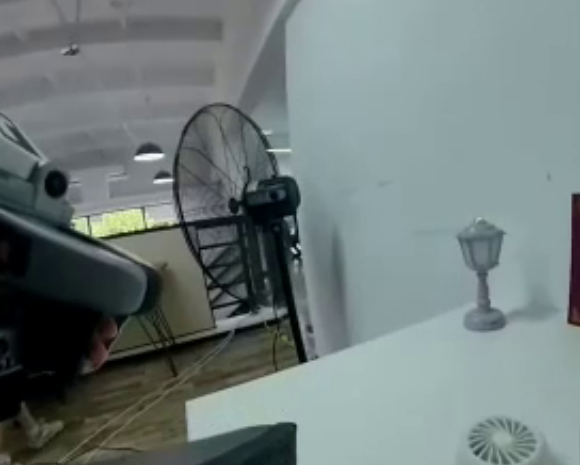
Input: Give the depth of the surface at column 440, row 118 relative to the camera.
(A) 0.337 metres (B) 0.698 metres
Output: B
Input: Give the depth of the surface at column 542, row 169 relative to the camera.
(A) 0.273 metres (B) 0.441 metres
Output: B
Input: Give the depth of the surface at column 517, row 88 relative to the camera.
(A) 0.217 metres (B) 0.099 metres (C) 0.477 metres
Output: C
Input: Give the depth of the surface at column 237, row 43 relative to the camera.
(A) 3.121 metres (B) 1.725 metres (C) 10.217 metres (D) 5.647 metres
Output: A
